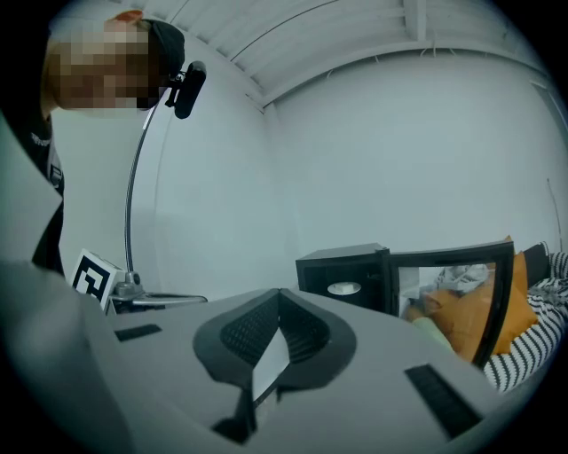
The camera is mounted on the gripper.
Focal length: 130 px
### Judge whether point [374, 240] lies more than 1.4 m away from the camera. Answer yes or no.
no

